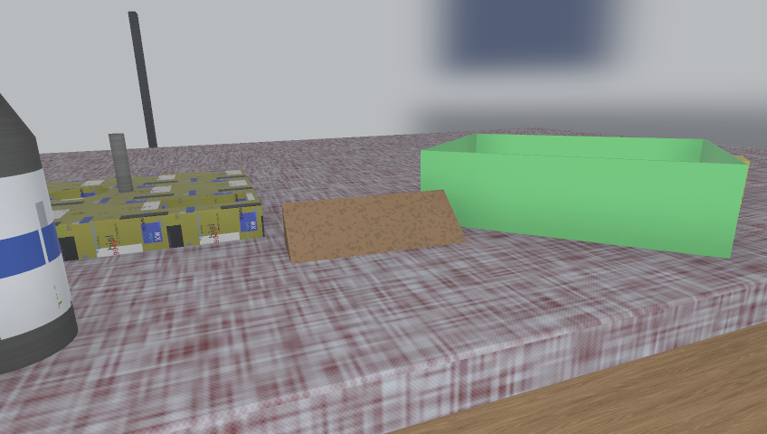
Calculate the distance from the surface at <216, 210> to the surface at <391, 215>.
132 millimeters.

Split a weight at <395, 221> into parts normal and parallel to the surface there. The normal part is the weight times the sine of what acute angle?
54°.

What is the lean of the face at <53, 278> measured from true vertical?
0°.

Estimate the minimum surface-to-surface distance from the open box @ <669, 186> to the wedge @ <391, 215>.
6 millimeters.

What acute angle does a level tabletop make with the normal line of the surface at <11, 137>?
22°.

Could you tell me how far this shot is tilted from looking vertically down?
75°.

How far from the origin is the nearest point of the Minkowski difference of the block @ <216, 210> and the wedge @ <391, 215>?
28 millimeters.

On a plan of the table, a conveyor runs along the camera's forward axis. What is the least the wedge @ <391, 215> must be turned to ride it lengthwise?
73°.

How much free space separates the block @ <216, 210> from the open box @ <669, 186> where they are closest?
131 millimeters.

